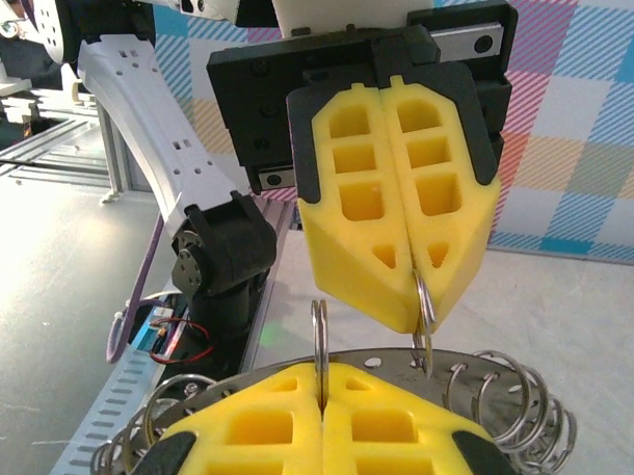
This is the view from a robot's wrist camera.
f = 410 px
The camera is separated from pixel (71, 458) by 0.316 m.
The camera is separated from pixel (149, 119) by 0.367 m.
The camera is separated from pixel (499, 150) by 0.151 m.
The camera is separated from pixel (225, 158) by 0.669 m.
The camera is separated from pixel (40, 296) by 0.464 m.
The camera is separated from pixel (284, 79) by 0.128 m.
